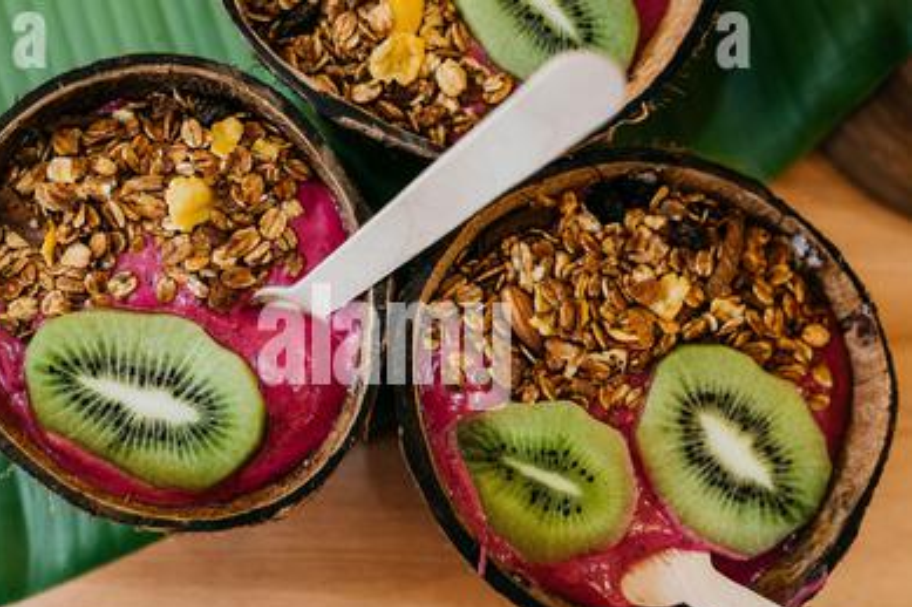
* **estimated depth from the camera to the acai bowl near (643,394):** 47.9 cm
